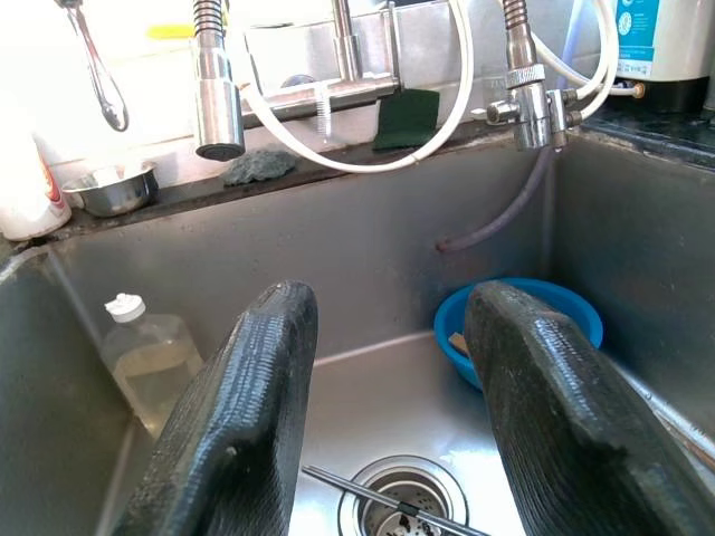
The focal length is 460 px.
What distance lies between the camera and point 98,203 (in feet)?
1.325

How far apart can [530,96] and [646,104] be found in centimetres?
22.1

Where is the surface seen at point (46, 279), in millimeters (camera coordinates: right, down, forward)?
(-281, 12, 396)

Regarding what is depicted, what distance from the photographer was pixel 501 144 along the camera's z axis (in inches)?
17.98

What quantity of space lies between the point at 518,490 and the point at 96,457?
443mm

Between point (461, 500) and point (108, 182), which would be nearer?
point (461, 500)

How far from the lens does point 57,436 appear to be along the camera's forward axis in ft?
1.169

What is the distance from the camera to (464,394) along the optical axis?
0.466 metres

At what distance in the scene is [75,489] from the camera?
362 mm

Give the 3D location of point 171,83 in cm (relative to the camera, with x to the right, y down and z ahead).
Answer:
(-18.5, -17.9, 43.3)

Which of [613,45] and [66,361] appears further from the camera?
[66,361]

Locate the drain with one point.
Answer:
(385,522)

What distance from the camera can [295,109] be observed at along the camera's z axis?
0.412 m

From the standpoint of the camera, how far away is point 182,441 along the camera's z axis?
0.056 meters

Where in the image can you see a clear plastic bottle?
(144,352)

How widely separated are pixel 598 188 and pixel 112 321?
487mm

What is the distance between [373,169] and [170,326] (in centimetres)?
24.7

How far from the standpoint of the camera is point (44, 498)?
32.5 centimetres

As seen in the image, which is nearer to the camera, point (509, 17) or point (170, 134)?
point (509, 17)
